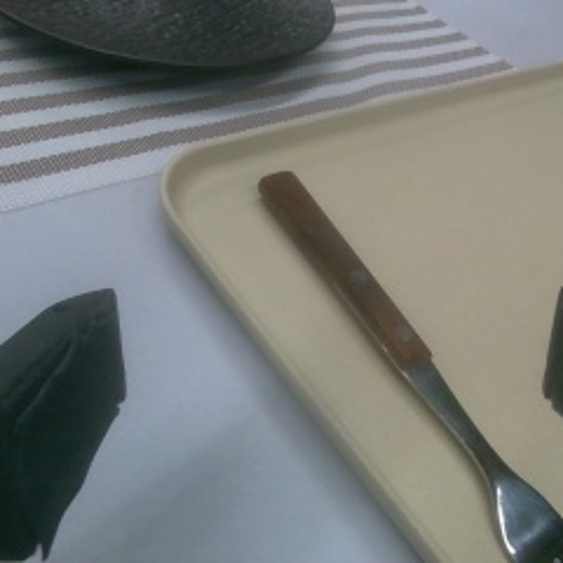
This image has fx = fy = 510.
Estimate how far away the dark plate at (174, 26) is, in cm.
27.5
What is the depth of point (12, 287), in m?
0.17
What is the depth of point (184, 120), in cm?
24.7
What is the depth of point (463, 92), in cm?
31.3
